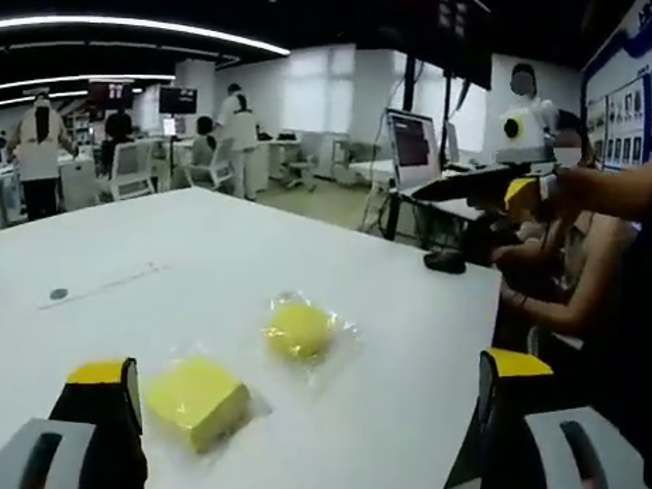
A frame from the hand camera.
Operator: What is the depth value of the round yellow block at (300, 329)? Answer in meters.
Robot: Around 0.35 m
Operator: Relative to the camera, is the square yellow block at (196, 398) nearer than the spot at pixel (454, 274)? Answer yes or no.
Robot: Yes
Operator: Is the spot at pixel (237, 76) nearer to the camera than the white table at (164, 250), or the other way round?
Robot: The white table at (164, 250)
